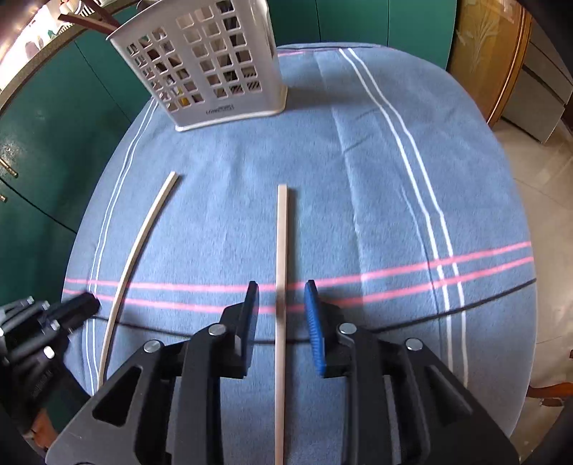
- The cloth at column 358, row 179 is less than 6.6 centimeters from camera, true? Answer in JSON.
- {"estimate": false}
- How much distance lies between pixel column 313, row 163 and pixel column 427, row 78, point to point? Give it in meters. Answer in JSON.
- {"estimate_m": 0.222}
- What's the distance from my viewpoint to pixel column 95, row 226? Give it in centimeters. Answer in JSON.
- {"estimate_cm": 19.0}
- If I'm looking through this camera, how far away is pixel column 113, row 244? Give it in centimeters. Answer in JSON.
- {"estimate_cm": 17.3}
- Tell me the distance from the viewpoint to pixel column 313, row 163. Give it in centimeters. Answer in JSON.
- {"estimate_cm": 16.9}
